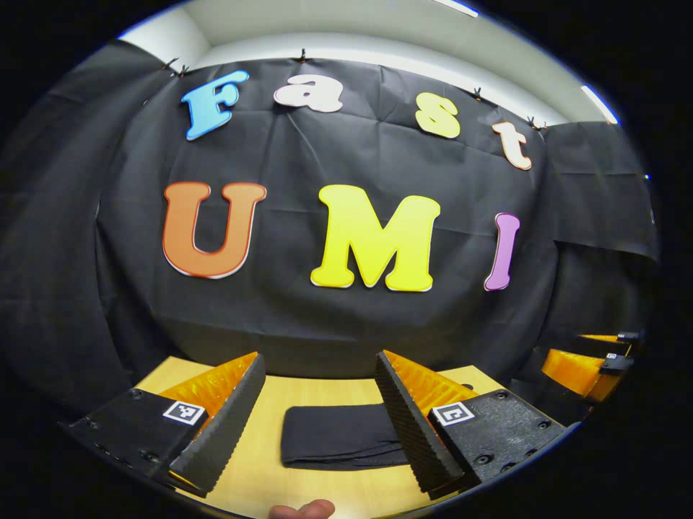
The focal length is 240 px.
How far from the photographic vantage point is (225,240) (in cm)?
49.3

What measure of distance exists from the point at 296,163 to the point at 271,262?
284mm

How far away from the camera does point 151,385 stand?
0.341m

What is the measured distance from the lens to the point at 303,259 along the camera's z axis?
513mm

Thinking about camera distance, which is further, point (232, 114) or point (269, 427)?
point (232, 114)

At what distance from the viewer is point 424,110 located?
0.549 m

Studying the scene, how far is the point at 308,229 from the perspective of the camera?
0.516 metres

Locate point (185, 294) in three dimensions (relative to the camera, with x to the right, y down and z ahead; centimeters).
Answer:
(-39.8, 9.9, 46.9)

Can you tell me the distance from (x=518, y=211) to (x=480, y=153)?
254 mm

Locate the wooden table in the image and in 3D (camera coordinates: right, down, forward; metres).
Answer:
(314, 389), at (-0.080, 0.404, 0.534)

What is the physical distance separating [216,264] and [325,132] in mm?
474

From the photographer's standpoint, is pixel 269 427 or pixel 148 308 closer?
pixel 269 427

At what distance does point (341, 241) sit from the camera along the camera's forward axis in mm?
520

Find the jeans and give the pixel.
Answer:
(340, 436)

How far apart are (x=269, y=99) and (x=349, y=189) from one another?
0.429 metres

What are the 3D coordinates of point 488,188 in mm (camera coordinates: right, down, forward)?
(434, -244, 576)

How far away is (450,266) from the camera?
0.567m

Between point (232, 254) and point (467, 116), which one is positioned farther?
point (467, 116)

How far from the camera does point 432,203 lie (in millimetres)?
548
